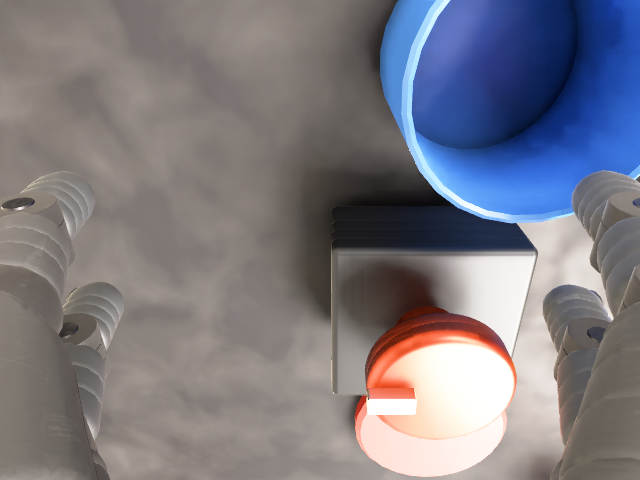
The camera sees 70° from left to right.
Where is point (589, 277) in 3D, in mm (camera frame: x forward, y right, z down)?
(233, 138, 19)

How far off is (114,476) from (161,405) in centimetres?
8.8

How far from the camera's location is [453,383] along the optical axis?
160 millimetres

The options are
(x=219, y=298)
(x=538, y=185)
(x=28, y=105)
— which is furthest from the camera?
(x=219, y=298)

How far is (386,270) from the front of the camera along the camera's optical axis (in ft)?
0.58

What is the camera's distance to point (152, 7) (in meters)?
0.18

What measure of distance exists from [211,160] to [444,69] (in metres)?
0.11

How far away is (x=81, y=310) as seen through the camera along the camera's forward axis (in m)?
0.13

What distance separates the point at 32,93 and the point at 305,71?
0.12 m

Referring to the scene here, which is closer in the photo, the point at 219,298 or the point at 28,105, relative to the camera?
the point at 28,105

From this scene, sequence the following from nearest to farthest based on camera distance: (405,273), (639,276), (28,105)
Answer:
(639,276)
(405,273)
(28,105)

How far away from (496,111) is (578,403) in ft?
0.42

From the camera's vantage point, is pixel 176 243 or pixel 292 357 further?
pixel 292 357

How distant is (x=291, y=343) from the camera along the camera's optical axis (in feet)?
0.85

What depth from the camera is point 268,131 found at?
0.661 ft

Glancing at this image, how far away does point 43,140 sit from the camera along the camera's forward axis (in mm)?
206

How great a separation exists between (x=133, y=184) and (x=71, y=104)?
0.138 feet

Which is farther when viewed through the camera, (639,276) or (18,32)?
(18,32)

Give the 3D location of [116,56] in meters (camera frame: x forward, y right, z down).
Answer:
(0.188, -0.084, -0.076)

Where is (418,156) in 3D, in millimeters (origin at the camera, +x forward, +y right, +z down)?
(132, 29, -24)

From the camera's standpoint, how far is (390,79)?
0.15 meters

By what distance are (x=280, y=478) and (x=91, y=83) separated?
277 millimetres

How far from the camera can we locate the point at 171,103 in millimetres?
197
